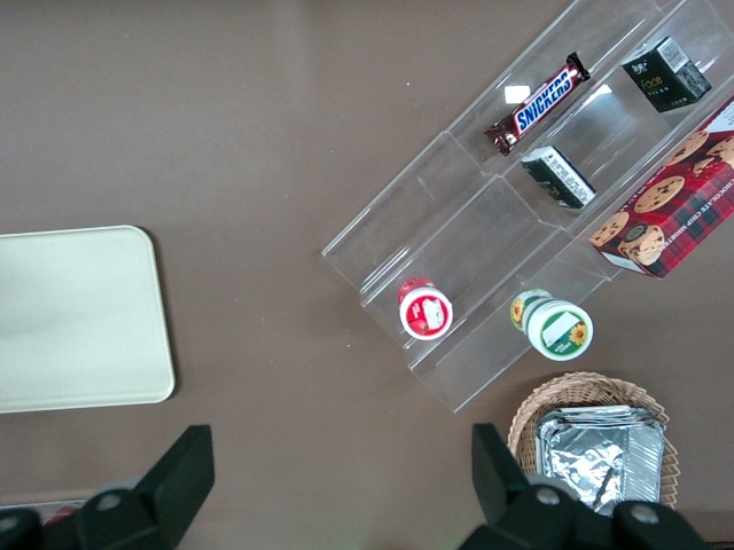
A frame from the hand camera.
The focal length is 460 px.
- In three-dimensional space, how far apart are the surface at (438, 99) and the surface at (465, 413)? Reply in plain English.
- ~43.4 cm
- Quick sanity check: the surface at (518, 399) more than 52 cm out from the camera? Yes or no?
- Yes.
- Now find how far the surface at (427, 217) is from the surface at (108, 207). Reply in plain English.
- I get 42.8 cm.
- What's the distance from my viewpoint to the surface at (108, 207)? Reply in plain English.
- Its depth is about 61.6 cm.
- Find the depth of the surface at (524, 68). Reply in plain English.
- Looks like 56.9 cm.
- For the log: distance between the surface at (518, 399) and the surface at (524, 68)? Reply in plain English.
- Around 44.6 cm, point to point.
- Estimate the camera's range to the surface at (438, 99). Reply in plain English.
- The surface at (438, 99) sits about 58.2 cm away.
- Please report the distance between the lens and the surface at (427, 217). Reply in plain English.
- Somewhere near 60.9 cm.
